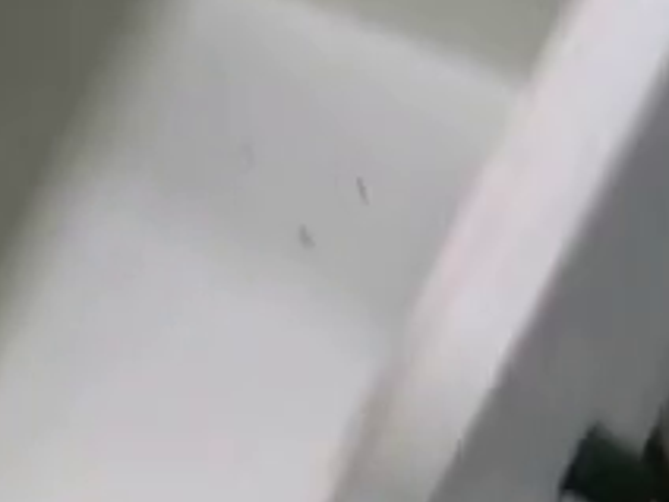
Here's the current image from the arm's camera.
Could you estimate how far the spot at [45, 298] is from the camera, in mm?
The camera is 474 mm from the spot at [45, 298].

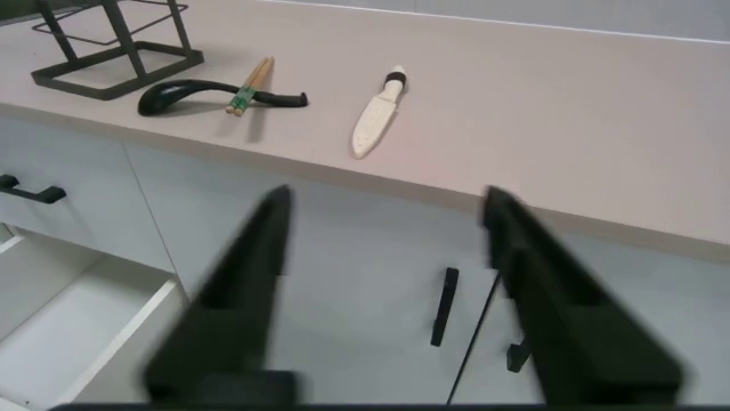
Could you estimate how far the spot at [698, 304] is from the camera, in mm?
The camera is 312 mm from the spot at [698, 304].

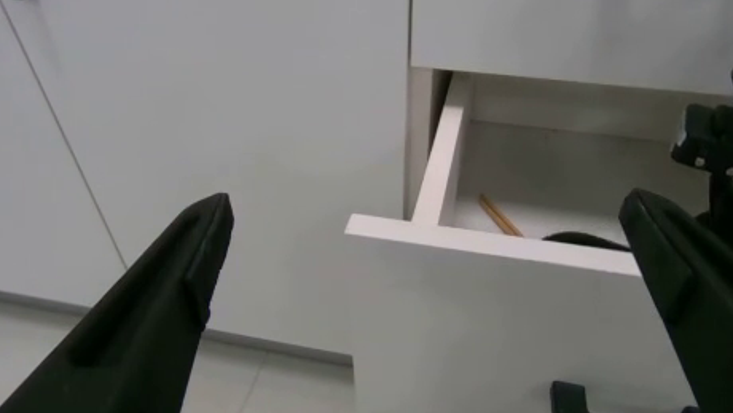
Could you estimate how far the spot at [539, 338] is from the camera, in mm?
The camera is 296 mm from the spot at [539, 338].

